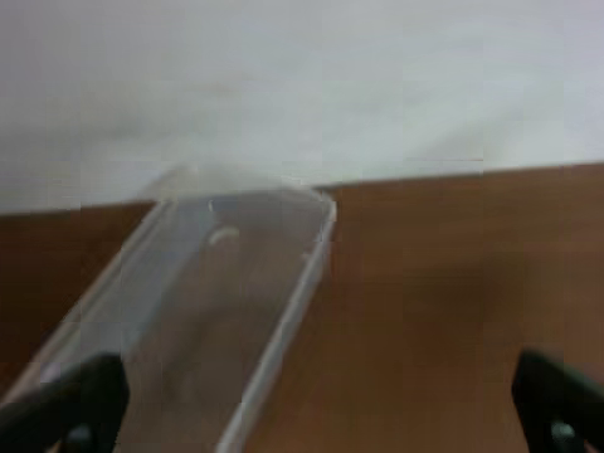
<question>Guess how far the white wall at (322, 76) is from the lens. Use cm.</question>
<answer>45.6 cm.</answer>
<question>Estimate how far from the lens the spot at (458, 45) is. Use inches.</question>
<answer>16.9 in.</answer>
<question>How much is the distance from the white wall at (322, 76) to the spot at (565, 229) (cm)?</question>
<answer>37.0 cm.</answer>
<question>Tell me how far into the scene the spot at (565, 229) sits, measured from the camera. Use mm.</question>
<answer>515 mm.</answer>
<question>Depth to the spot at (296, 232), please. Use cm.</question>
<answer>54.3 cm.</answer>
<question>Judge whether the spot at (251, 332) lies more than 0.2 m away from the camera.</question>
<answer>Yes.</answer>
